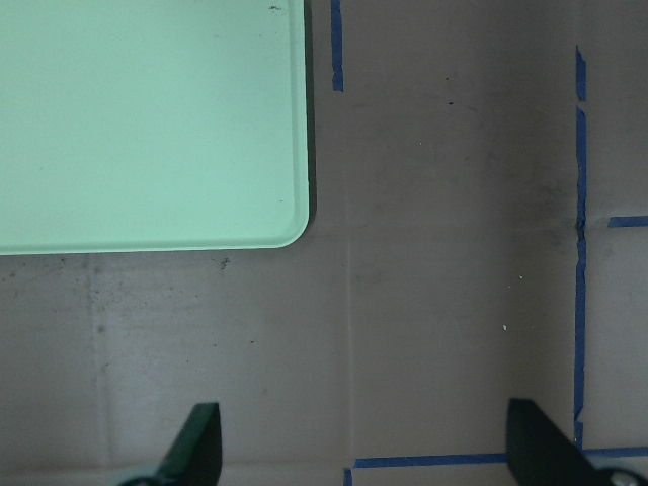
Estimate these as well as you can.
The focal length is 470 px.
Camera-to-spot at 612,141 range?
[A] 96 cm [B] 46 cm [C] 202 cm [D] 424 cm
=> [B]
Looking at this photo, what's the depth of the spot at 289,244?
[A] 29 cm [B] 72 cm [C] 46 cm
=> [C]
Estimate how far the spot at 311,72 lies from the spot at 111,54 in the physical scene.
[A] 8 cm [B] 29 cm [C] 12 cm [D] 19 cm
=> [D]
Report the depth value at the spot at 410,356.
[A] 22 cm [B] 47 cm
=> [B]
